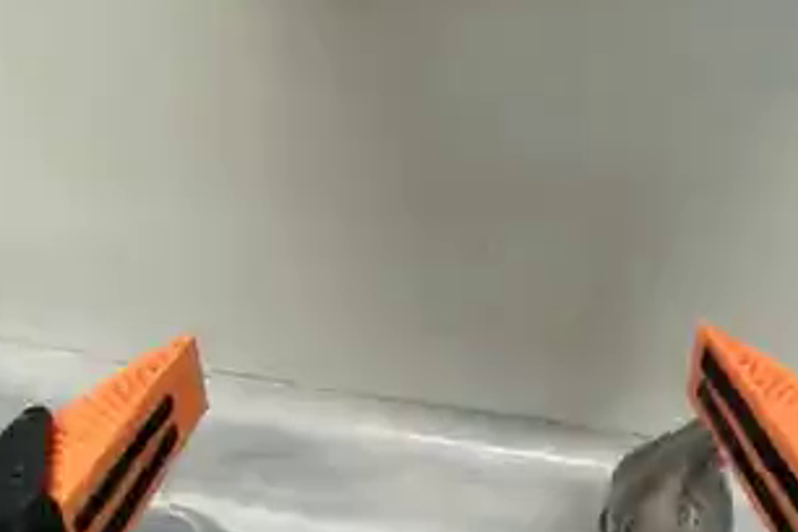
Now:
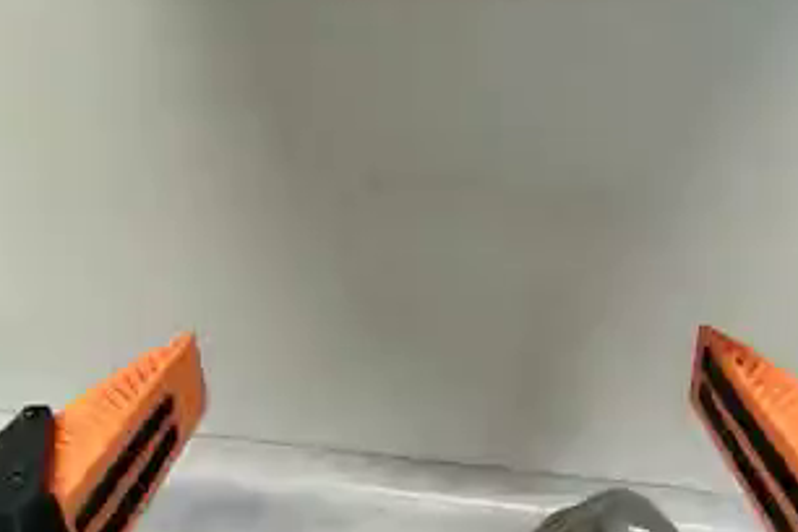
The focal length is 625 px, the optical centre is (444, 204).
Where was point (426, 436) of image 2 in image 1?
[481, 384]
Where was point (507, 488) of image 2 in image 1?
[560, 443]
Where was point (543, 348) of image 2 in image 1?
[618, 285]
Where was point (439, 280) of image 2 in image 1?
[512, 205]
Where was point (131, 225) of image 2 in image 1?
[190, 139]
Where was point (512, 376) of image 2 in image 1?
[580, 317]
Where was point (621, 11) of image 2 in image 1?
out of view
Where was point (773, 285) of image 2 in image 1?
out of view
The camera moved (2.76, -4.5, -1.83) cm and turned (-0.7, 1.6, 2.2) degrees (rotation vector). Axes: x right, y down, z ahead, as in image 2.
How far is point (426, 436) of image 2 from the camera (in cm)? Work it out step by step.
Match in image 1: (481, 384)
Lens distortion: small
Without the rotation = (481, 384) rotated by (0.7, -1.6, -2.2) degrees = (470, 374)
Parallax in y = 374 − 436 = -62 px
Pixels from centre = 374 − 204 = 170 px
Depth = (focal length × move down − pixels from centre × move ahead) ÷ parallax = (625 × (-4.5) − 170 × (-1.83)) ÷ (-62) = (-2812.5 − (-311.1)) ÷ (-62) = -2501.4 ÷ (-62) = 40.3 cm
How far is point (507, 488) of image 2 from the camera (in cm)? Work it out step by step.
Match in image 1: (560, 443)
Lens distortion: small
Without the rotation = (560, 443) rotated by (0.7, -1.6, -2.2) degrees = (550, 429)
Parallax in y = 429 − 488 = -59 px
Pixels from centre = 429 − 204 = 225 px
Depth = (focal length × move down − pixels from centre × move ahead) ÷ parallax = (625 × (-4.5) − 225 × (-1.83)) ÷ (-59) = (-2812.5 − (-411.75)) ÷ (-59) = -2400.75 ÷ (-59) = 40.7 cm
